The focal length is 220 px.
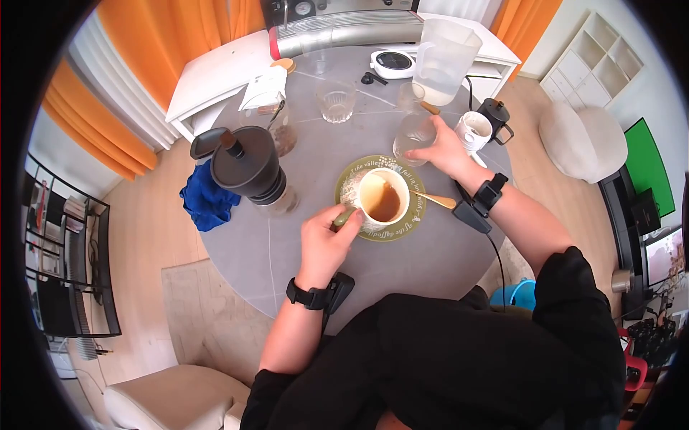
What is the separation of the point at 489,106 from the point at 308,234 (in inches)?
17.83

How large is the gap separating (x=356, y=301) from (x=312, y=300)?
0.327 feet

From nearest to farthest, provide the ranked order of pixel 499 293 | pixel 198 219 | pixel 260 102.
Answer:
pixel 198 219 → pixel 260 102 → pixel 499 293

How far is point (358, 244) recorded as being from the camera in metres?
0.40

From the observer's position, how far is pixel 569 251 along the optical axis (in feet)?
0.71

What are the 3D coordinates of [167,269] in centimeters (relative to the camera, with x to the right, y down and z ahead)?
(-116.2, 29.3, 91.5)

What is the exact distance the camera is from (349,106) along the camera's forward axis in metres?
0.45

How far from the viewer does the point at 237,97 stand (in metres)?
0.48

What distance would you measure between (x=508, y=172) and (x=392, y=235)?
34.7 centimetres

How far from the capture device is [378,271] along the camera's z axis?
380 mm

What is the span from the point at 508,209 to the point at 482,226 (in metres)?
0.06

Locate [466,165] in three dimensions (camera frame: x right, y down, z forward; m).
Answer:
(0.164, -0.087, 0.317)

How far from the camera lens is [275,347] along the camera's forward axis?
290 millimetres

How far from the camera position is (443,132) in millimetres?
339

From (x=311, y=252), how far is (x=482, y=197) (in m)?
0.27

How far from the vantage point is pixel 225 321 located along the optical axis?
849mm

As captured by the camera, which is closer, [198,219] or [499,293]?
[198,219]

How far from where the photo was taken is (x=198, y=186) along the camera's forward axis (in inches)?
13.19

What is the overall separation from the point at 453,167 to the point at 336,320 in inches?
12.62

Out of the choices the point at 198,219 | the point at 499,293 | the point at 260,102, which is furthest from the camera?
the point at 499,293

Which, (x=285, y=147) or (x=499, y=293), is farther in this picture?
(x=499, y=293)

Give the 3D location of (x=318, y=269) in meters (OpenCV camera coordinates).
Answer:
(-0.058, 0.064, 0.285)
